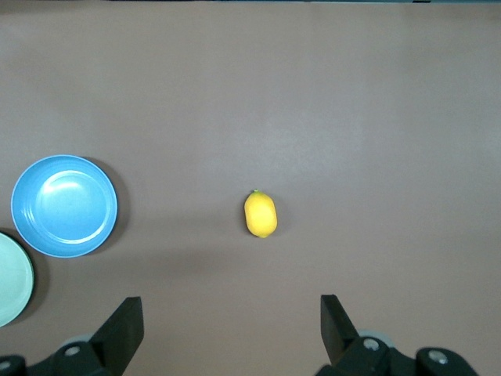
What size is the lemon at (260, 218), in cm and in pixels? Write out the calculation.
True size ≈ 9.2 cm
Opposite edges: (257, 189), (263, 237)
Apparent size = √((263 − 257)² + (237 − 189)²) = 48 px
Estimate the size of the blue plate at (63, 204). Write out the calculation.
True size ≈ 19.7 cm
Opposite edges: (11, 206), (117, 206)
Apparent size = 117 − 11 = 106 px
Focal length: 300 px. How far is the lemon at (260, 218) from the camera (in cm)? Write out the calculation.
Distance from the camera = focal length × true size ÷ apparent size = 300 × 9.2 ÷ 48 = 57.5 cm
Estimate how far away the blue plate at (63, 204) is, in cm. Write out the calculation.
Distance from the camera = focal length × true size ÷ apparent size = 300 × 19.7 ÷ 106 = 55.8 cm
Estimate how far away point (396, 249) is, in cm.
62.6
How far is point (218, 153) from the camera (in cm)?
60.7
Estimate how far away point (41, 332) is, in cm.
60.3
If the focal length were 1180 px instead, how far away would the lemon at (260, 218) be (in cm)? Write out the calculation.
Distance from the camera = focal length × true size ÷ apparent size = 1180 × 9.2 ÷ 48 = 226.2 cm
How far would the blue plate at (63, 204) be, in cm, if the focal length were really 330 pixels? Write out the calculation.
Distance from the camera = focal length × true size ÷ apparent size = 330 × 19.7 ÷ 106 = 61.3 cm
